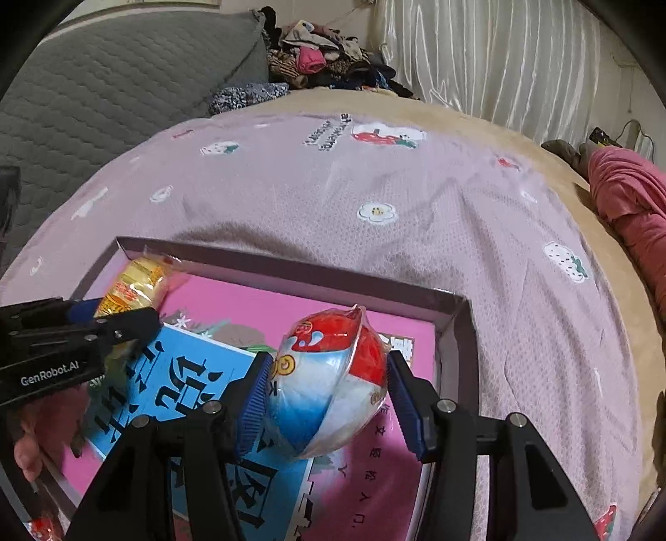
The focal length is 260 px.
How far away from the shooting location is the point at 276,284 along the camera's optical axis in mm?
172

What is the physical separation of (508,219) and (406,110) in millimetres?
693

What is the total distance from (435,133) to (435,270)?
459 millimetres

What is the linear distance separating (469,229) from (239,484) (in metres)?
0.27

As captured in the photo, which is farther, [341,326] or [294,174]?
[294,174]

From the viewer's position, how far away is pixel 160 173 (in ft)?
1.01

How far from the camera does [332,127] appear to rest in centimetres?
42.7

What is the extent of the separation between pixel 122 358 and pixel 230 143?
1.264 feet

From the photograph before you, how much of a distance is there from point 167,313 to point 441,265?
0.21 metres

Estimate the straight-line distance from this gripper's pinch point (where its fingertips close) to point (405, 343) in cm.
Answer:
4.9

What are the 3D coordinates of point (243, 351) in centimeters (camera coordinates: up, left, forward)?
(-3.7, 5.4, 14.9)

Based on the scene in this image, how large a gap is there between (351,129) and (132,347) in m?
0.48

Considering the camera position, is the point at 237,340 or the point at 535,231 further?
the point at 535,231

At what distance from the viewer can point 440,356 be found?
14.3 cm

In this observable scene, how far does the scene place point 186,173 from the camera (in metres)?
0.30

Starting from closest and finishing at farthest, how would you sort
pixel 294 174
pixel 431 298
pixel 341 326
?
pixel 341 326, pixel 431 298, pixel 294 174

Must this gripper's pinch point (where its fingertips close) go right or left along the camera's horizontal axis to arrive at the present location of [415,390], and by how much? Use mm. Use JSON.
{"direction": "right", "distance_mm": 28}

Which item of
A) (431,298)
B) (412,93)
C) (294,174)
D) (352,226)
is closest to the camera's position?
(431,298)

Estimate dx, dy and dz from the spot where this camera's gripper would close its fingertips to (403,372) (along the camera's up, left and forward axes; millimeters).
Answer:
(5, -26, -38)

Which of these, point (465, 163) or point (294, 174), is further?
point (465, 163)

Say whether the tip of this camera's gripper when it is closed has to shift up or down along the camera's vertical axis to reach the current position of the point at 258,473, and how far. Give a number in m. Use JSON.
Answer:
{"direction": "down", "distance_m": 0.059}

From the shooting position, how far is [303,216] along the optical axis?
22.0 centimetres

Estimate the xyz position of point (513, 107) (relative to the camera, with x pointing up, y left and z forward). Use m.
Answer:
(1.588, -1.589, 1.342)

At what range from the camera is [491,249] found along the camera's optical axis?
0.20 meters

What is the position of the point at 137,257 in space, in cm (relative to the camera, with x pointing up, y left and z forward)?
(3.1, 18.3, 19.0)

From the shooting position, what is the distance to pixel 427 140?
0.41 metres

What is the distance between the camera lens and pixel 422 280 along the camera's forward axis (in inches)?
6.91
